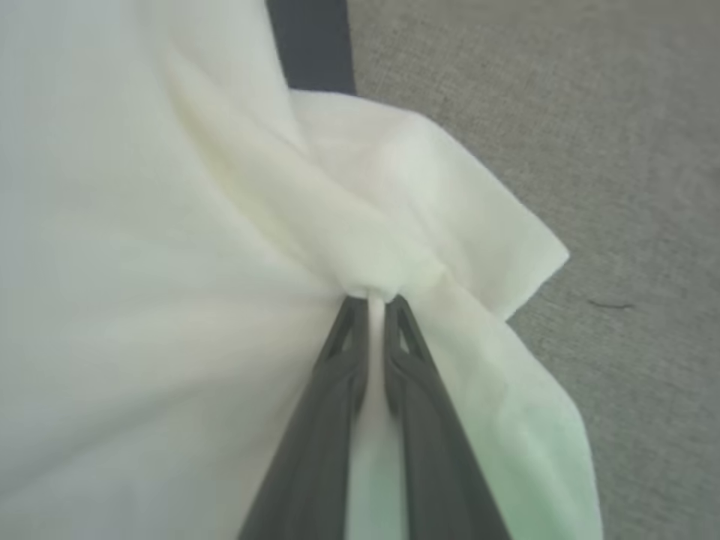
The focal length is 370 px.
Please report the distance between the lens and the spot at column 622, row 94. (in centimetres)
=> 11.8 cm.
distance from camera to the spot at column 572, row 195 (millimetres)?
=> Maybe 112 mm.
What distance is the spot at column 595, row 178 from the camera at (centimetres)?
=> About 11.3 cm.
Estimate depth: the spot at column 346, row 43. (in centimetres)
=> Close to 11.9 cm.
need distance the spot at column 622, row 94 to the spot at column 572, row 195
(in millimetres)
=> roughly 41 mm
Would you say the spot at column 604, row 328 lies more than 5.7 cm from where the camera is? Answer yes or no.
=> Yes.
